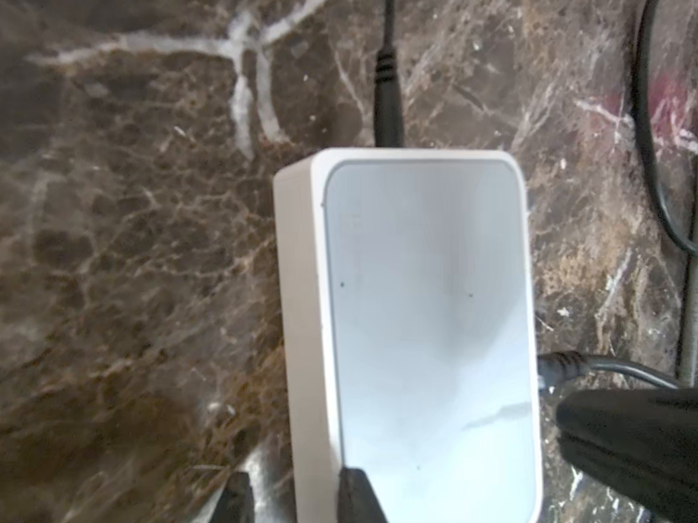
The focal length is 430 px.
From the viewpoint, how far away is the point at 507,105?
0.552 ft

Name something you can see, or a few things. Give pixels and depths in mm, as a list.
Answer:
- dark plug (560, 364): 183 mm

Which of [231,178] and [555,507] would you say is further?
[555,507]

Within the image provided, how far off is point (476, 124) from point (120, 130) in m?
0.119

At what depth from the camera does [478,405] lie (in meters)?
0.118

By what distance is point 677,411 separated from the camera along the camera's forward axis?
0.086 meters

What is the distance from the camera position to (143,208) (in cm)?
9.2

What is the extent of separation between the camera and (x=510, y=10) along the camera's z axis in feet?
0.555

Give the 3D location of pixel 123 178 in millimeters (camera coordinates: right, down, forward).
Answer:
(-51, -17, 90)

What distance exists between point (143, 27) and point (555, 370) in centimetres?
17.6

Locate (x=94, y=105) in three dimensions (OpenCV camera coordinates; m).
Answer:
(-0.056, -0.032, 0.086)

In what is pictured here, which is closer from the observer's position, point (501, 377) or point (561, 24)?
point (501, 377)

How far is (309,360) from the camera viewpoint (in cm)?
9.9

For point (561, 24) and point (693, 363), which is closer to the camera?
point (561, 24)

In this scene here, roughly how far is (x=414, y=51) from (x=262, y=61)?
0.181 ft

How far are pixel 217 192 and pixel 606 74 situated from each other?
19.3cm

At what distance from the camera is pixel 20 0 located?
0.077 metres

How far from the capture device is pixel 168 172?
0.095m
